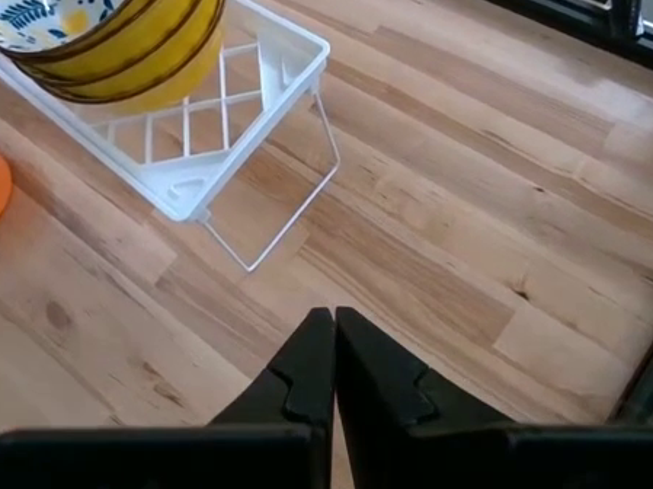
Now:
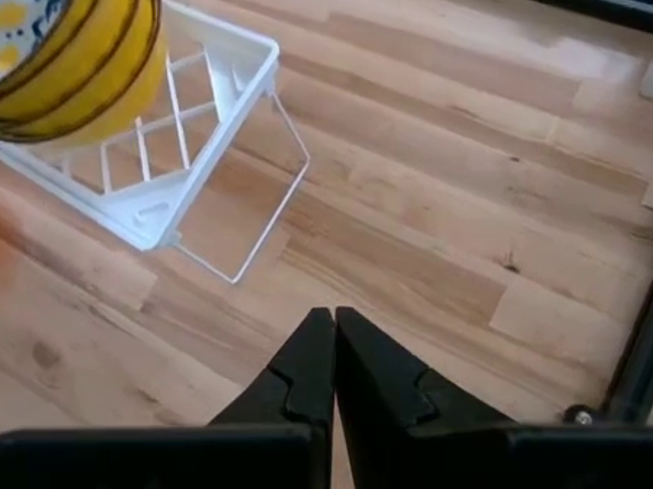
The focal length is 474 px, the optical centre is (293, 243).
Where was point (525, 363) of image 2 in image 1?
[524, 388]
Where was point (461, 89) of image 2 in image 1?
[496, 115]
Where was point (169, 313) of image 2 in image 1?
[183, 291]
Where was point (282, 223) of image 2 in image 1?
[304, 220]
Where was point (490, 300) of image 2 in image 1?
[497, 323]
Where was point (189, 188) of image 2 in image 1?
[226, 168]
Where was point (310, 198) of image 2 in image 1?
[334, 200]
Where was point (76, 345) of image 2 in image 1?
[89, 309]
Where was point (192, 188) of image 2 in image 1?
[229, 169]
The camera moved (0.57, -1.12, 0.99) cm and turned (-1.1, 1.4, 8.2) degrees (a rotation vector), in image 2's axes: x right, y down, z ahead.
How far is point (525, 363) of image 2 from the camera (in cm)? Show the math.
In image 1: (524, 388)
Lens distortion: small
With the camera's turn undone = (524, 388) rotated by (1.1, -1.4, -8.2) degrees = (526, 344)
Parallax in y = 344 - 363 = -19 px
Pixels from centre = 344 - 243 = 101 px
Depth = (focal length × move down - pixels from centre × move ahead) / parallax = (474 × (-1.12) - 101 × 0.99) / (-19) = (-530.88 - 99.99) / (-19) = -630.87 / (-19) = 33.2 cm
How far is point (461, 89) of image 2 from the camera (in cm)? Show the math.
In image 1: (496, 115)
Lens distortion: small
With the camera's turn undone = (496, 115) rotated by (1.1, -1.4, -8.2) degrees = (463, 80)
Parallax in y = 80 - 89 = -9 px, too small to triangulate
Estimated depth ≈ 40.0 cm
